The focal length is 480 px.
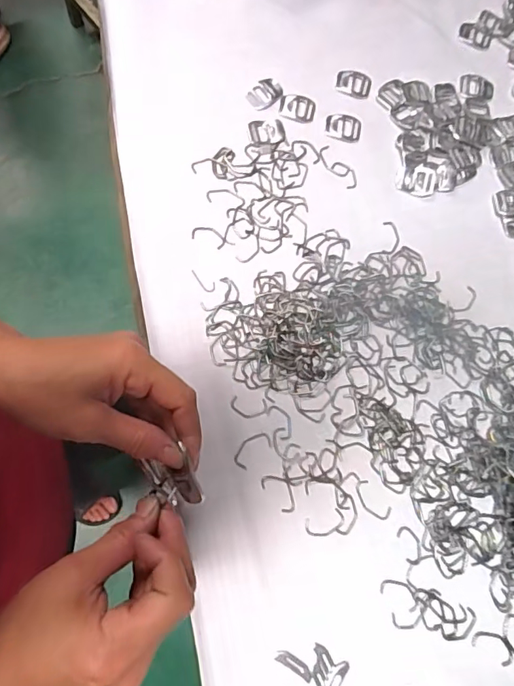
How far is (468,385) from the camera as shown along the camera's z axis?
18.94 inches

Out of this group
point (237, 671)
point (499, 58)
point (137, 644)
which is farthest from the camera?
point (499, 58)

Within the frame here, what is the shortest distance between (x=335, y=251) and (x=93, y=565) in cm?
35.5

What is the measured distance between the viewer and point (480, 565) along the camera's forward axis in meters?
0.451

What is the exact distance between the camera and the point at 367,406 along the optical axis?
46.4 centimetres

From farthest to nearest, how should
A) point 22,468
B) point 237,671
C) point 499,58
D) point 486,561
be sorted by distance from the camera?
point 499,58 > point 486,561 > point 237,671 > point 22,468

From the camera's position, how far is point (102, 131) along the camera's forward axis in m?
1.290

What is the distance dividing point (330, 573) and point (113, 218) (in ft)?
3.375

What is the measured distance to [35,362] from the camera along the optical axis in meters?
0.245

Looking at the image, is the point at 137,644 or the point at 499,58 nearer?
the point at 137,644

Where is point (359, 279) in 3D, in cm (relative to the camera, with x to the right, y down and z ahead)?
(10.1, -6.5, 48.3)

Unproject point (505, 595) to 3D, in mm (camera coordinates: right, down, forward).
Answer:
(215, 218, 451)

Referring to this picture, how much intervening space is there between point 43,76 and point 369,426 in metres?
1.411

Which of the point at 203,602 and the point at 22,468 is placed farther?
the point at 203,602

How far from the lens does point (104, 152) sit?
4.167ft

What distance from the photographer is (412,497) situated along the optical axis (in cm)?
45.5

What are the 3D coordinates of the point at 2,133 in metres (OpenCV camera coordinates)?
(-0.717, -0.591, 1.262)

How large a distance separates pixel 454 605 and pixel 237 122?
500mm

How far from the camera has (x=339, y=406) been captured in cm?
46.1

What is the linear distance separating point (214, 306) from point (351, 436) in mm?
176

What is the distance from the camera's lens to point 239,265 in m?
0.471

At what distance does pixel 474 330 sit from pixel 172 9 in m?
0.477

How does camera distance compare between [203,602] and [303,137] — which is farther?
[303,137]
